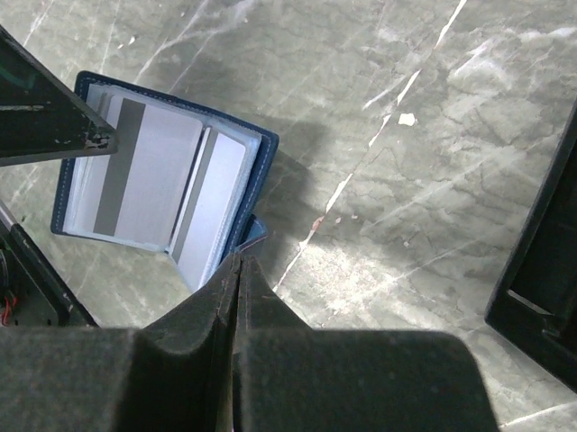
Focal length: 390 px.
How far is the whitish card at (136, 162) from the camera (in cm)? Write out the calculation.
Physical span: about 8.7 cm
Edge pixels: (114, 240), (152, 106)
Apparent span = sqrt((152 - 114)^2 + (240 - 106)^2) = 139 px
Distance from the camera = focal length * physical span / apparent span = 390 * 8.7 / 139 = 24.4 cm
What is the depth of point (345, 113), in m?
0.203
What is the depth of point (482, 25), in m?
0.169
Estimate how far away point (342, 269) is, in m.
0.209
